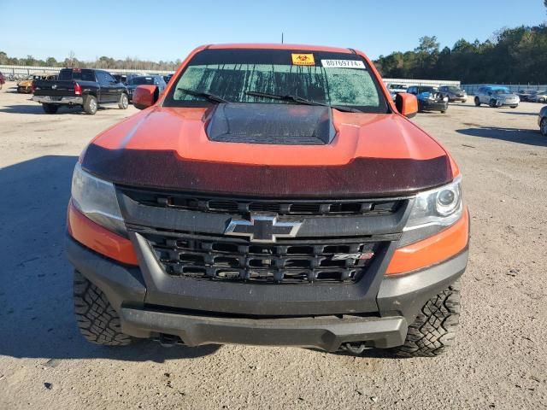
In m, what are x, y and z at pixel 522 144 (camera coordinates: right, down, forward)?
(7.07, -1.71, 12.64)

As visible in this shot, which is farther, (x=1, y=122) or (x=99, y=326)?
(x=1, y=122)

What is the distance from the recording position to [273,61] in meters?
3.65

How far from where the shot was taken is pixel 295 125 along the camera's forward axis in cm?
251

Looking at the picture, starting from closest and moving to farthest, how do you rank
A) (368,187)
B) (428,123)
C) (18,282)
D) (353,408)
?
(368,187) → (353,408) → (18,282) → (428,123)

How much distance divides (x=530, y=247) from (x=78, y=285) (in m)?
4.17

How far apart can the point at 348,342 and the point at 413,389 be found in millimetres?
711

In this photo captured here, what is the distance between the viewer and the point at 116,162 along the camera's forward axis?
2.02 metres

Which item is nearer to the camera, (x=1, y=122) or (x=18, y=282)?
(x=18, y=282)

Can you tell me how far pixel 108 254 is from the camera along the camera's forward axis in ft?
6.58

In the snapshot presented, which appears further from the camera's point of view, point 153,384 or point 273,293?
point 153,384

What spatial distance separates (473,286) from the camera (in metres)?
3.58

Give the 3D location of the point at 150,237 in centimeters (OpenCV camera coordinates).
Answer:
(-54, 14, 195)

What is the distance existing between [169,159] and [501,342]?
2.34 meters

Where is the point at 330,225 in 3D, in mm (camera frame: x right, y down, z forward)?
(238, 88, 1861)

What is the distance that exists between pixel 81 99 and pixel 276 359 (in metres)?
16.9

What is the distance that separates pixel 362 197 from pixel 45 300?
251 cm

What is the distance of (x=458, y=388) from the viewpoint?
2400mm

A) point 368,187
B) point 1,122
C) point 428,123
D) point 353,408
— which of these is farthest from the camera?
point 428,123

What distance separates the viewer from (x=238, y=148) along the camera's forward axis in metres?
2.10

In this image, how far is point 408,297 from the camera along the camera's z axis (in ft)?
6.37

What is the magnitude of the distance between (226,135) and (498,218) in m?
4.36

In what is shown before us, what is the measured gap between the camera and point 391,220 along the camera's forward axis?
1.89 m
